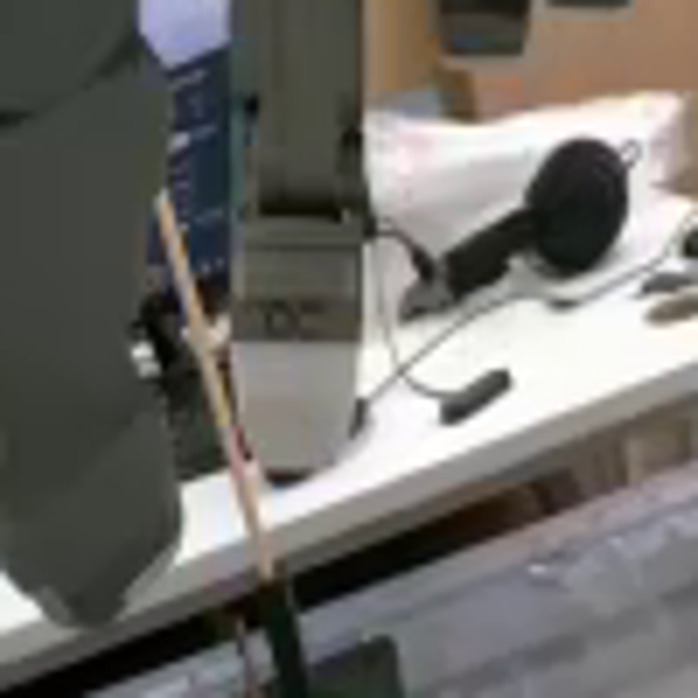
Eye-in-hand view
Q: The container located at (624, 526) — depth? No need to be exact.
A: Roughly 15 inches.
Q: Estimate the distance that separates the container located at (624, 526) and point (513, 233). No need to be exact.
A: roughly 26 inches
Q: What's the depth of point (352, 694) in this frame? No need to be exact.
A: I'd estimate 13 inches.
Q: Tell me how much more distant point (373, 184) is than point (359, 603). No need to be exact.
A: Point (373, 184) is farther by 26 inches.
